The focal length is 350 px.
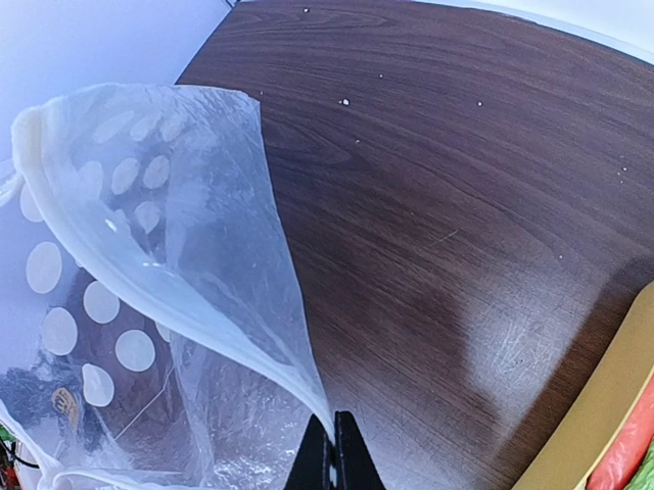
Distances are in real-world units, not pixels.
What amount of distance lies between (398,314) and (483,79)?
235 millimetres

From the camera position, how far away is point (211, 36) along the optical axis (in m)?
0.520

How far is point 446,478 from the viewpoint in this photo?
0.695ft

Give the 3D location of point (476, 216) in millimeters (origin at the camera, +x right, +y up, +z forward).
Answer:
(115, 21, 259)

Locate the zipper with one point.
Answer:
(195, 340)

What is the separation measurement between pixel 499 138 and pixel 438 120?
0.191 ft

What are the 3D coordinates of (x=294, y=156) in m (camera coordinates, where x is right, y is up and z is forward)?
(-0.039, 0.089, 0.351)

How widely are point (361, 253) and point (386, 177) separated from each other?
0.236ft

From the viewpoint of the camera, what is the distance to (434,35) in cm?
32.3

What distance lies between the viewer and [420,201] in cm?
28.2

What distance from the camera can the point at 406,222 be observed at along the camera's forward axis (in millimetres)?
283

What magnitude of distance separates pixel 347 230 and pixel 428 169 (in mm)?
88

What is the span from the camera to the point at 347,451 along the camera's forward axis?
0.071 m

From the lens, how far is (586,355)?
0.196 metres

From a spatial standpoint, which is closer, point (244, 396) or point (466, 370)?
point (466, 370)

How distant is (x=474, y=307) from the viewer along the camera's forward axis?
0.794 feet

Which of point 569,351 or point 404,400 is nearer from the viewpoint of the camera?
point 569,351
